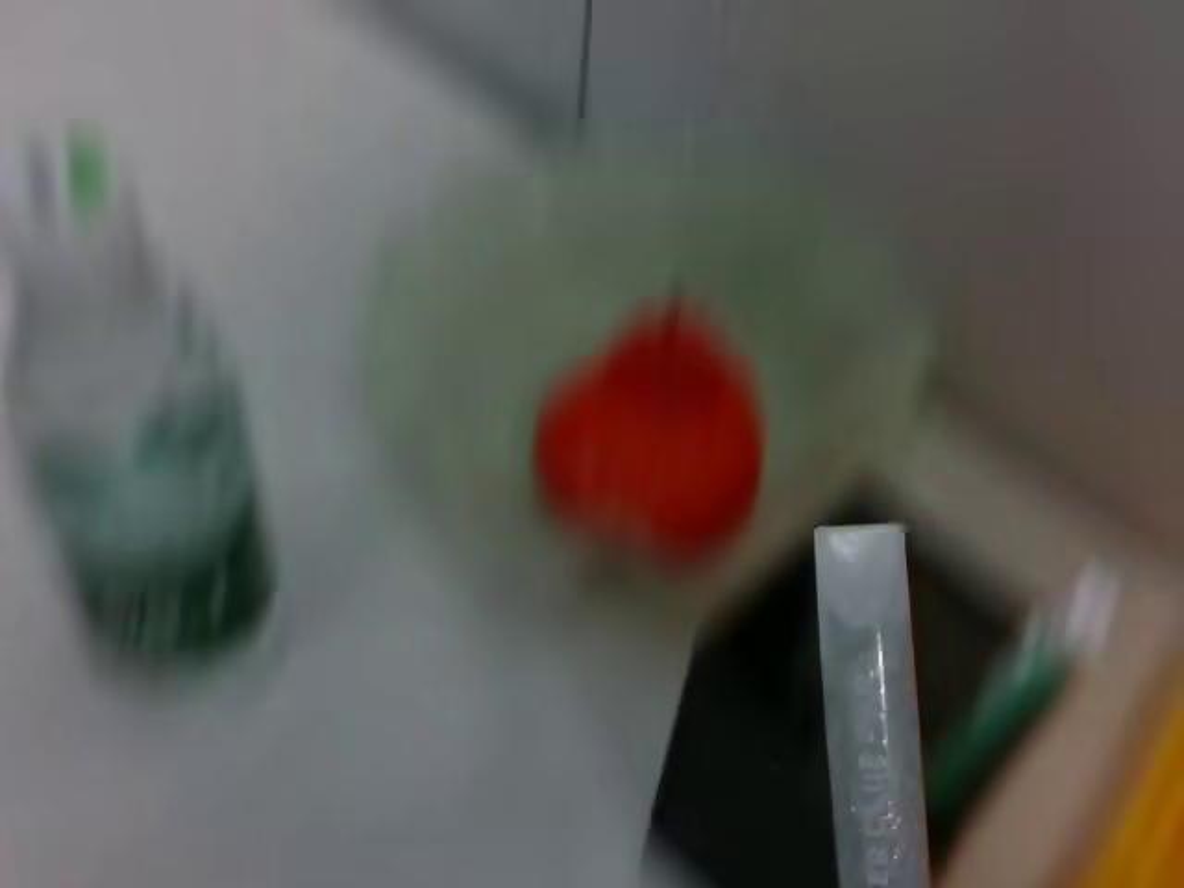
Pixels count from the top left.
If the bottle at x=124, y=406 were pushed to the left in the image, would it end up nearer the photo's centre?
no

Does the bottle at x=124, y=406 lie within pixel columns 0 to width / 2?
yes

